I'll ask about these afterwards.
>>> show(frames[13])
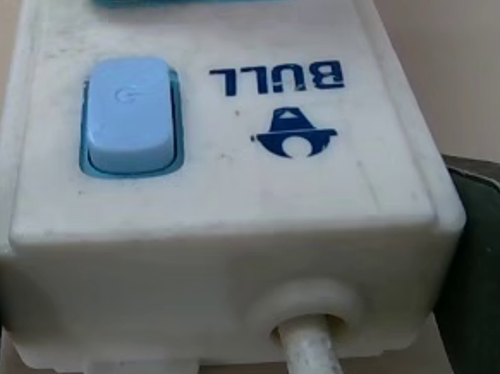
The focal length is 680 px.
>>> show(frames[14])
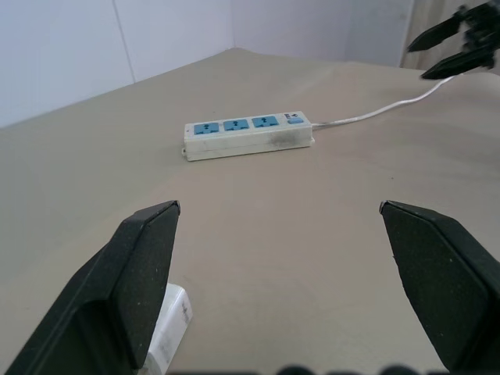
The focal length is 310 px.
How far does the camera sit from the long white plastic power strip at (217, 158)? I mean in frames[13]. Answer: About 8.3 centimetres.
